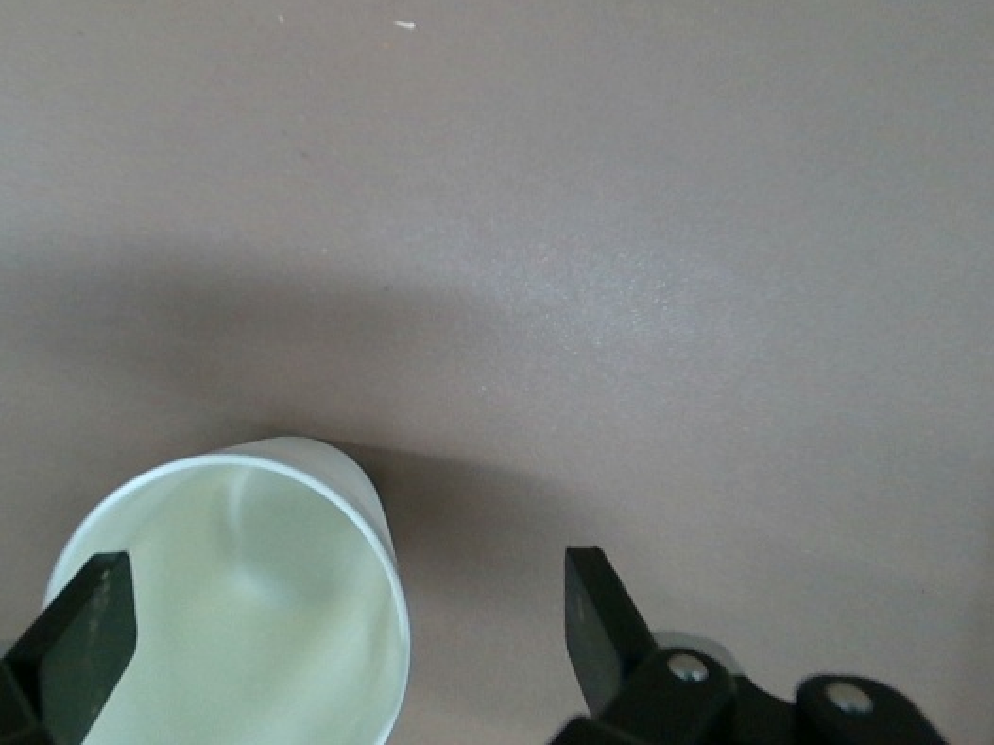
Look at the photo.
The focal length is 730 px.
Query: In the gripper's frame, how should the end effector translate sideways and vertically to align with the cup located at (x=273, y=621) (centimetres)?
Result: Shift 2.6 centimetres left and 4.4 centimetres down.
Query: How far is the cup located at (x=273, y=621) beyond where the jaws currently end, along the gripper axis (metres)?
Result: 0.049 metres.
